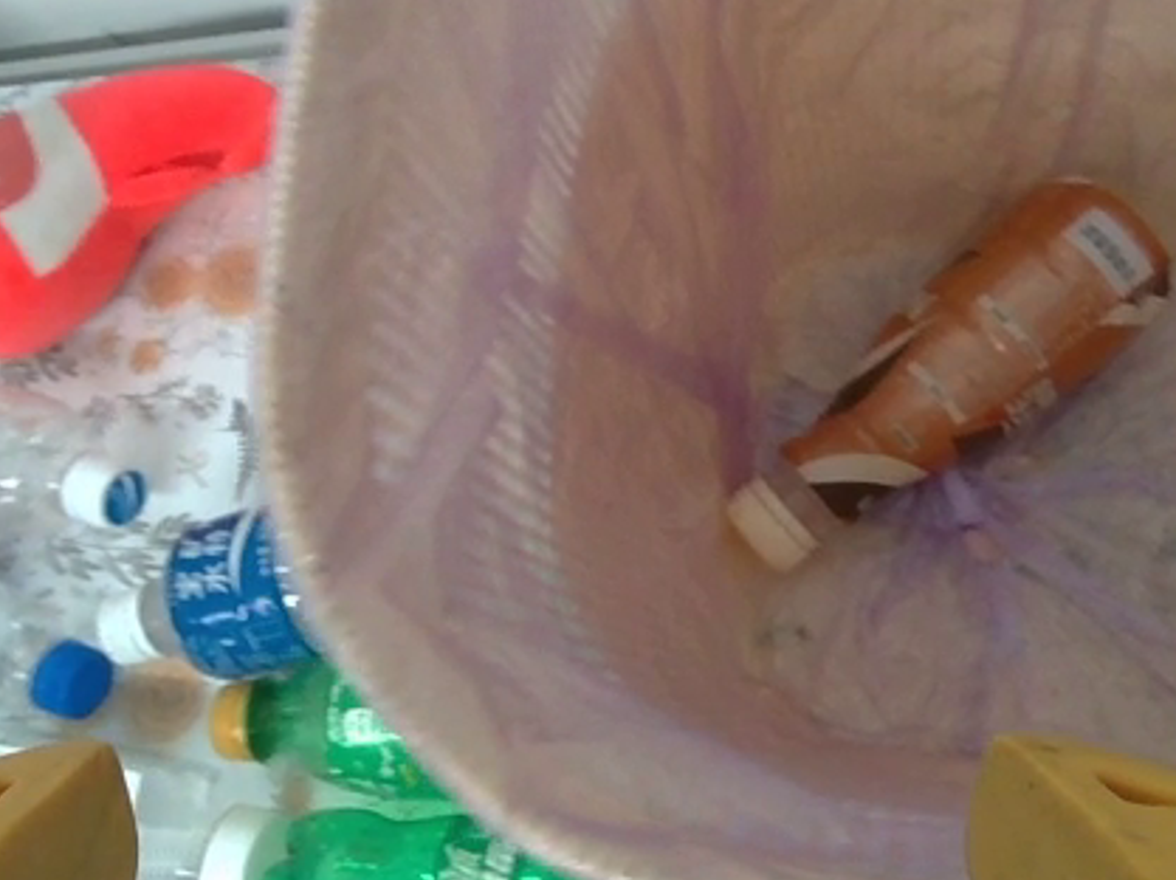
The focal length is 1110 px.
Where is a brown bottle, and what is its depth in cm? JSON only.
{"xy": [965, 365], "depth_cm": 36.5}
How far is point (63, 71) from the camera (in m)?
0.642
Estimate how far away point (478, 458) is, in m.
0.202
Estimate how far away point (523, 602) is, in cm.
19.8
